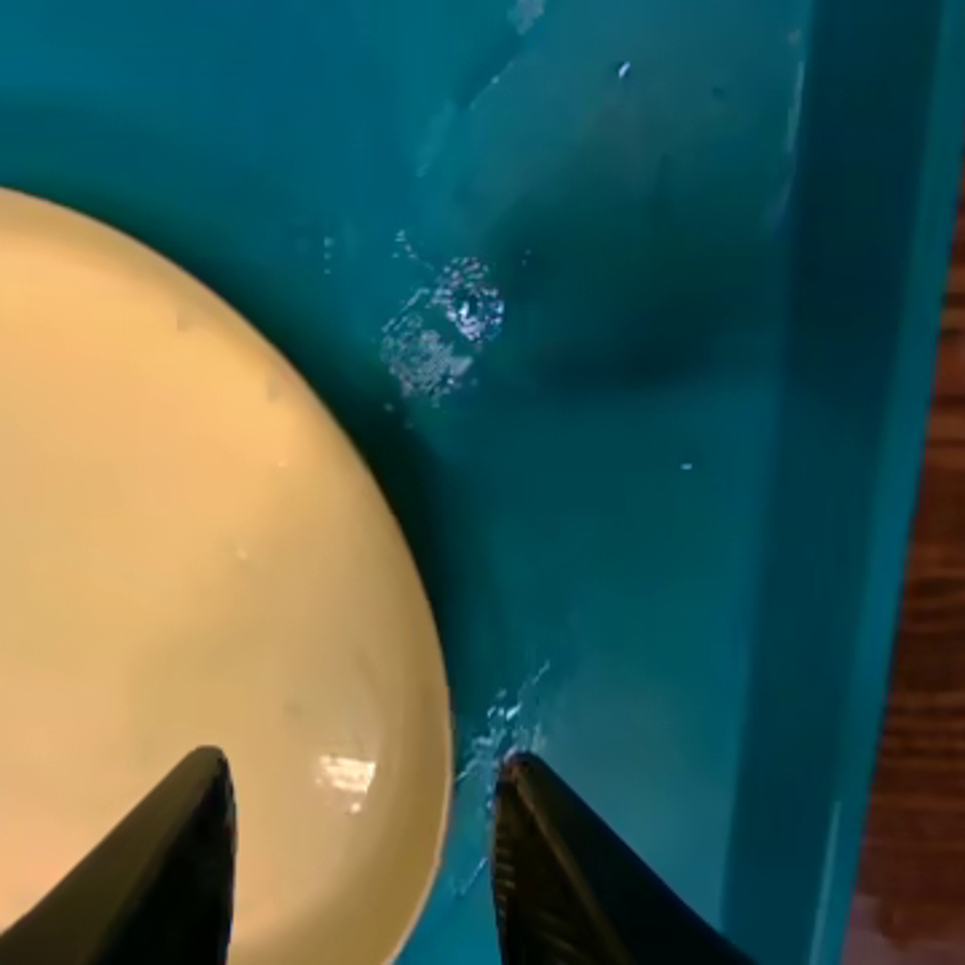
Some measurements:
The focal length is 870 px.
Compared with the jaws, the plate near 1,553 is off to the left.
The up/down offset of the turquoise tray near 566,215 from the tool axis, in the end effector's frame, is five centimetres up.
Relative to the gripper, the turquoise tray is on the right.
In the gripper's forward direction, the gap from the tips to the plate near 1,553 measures eight centimetres.
